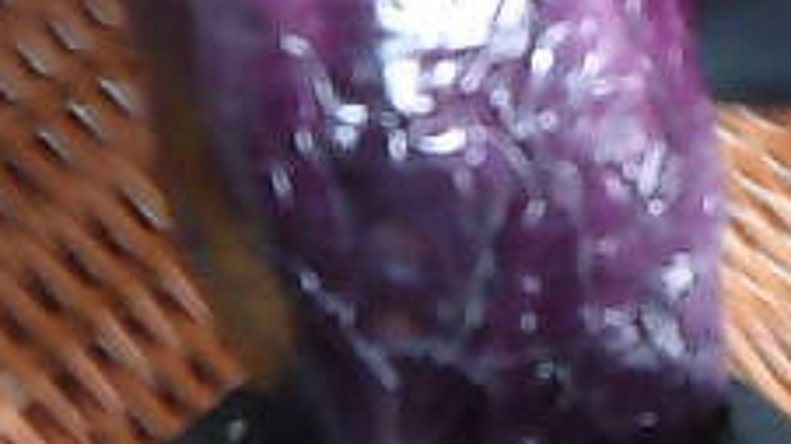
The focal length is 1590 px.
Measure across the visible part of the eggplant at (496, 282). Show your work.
Physical size ≈ 3.5 cm
Edges: (230, 336), (717, 239)
Size in pixels = √((717 − 230)² + (336 − 239)²) = 497 px
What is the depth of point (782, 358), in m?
0.253
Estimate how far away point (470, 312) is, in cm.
10.4
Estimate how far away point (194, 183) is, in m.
0.108
